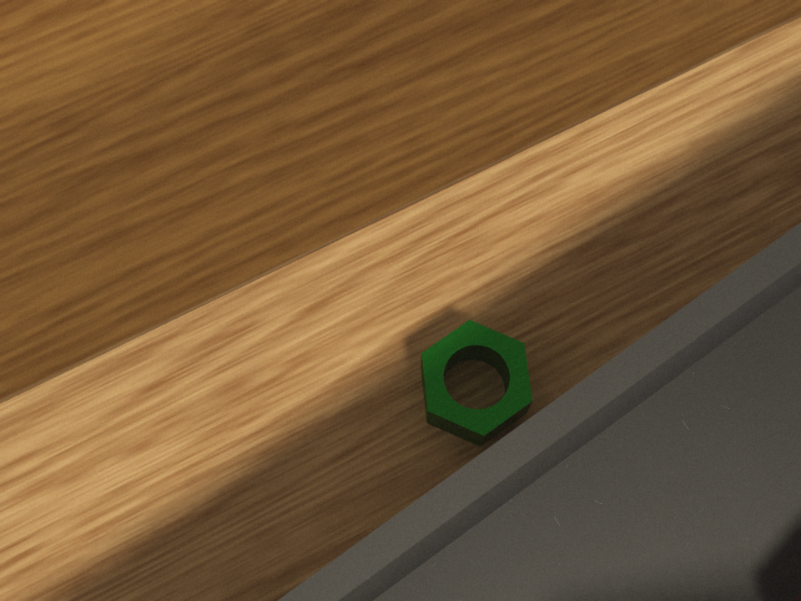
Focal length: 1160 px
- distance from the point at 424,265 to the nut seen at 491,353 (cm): 4
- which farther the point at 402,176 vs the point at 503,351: point at 402,176
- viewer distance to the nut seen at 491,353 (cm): 36
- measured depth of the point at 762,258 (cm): 31
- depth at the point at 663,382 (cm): 36
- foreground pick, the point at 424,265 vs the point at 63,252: point at 424,265
